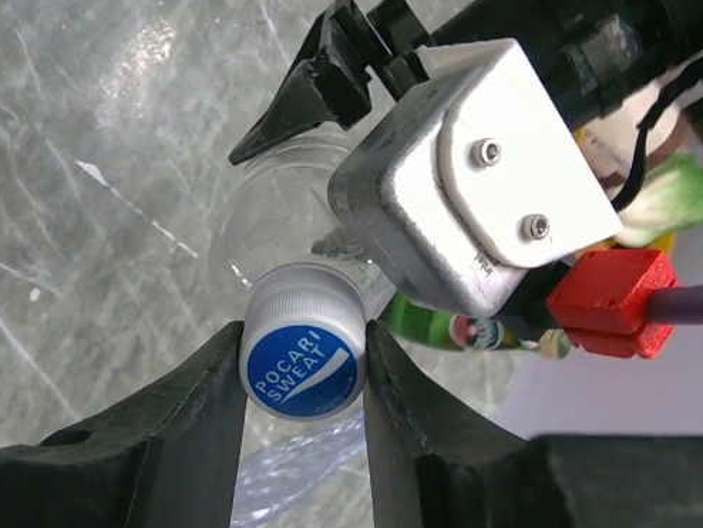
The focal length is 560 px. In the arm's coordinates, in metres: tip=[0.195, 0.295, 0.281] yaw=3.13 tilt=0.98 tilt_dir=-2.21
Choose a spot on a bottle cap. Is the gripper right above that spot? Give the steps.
Bottle cap: at (305, 323)
Going straight down, the gripper lands at: (34, 251)
Offset right in the image ≈ -0.014 m, ignoring height (the point only appears right of the landing spot because of the viewpoint)
Offset up in the image ≈ 0.009 m, ignoring height (the point only appears below the landing spot because of the viewpoint)
Image right, in the arm's axes = (cos(yaw), sin(yaw)) = (cos(3.13), sin(3.13)) = (-1.000, 0.012)
Image up, in the arm's axes = (-sin(yaw), cos(yaw)) = (-0.012, -1.000)
Move = offset right * image right + offset up * image up = -0.014 * (-1.000, 0.012) + 0.009 * (-0.012, -1.000) = (0.014, -0.009) m
New position = tip + move = (0.195, 0.295) + (0.014, -0.009) = (0.209, 0.286) m
Length of the move = sqrt(0.014^2 + (-0.009)^2) = 0.017 m
Lined up (within 0.02 m)? 0.017 < 0.02, so yes
